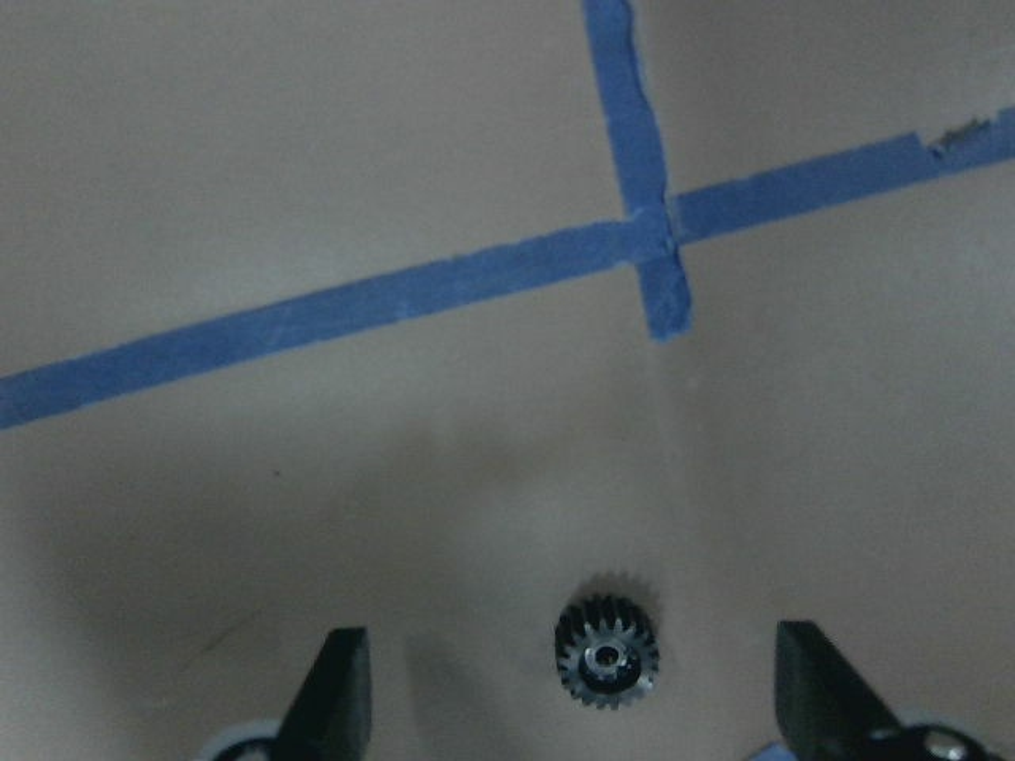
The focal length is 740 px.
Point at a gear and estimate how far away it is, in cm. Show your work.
Location: (608, 650)
Edges: (606, 596), (606, 706)
Span in the image = 706 - 596 = 110 px
True span: about 2.4 cm
Depth = focal length * true span / span in the image = 740 * 2.4 / 110 = 16.1 cm
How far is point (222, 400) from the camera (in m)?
0.15
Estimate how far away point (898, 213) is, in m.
0.15
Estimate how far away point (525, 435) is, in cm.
15.4
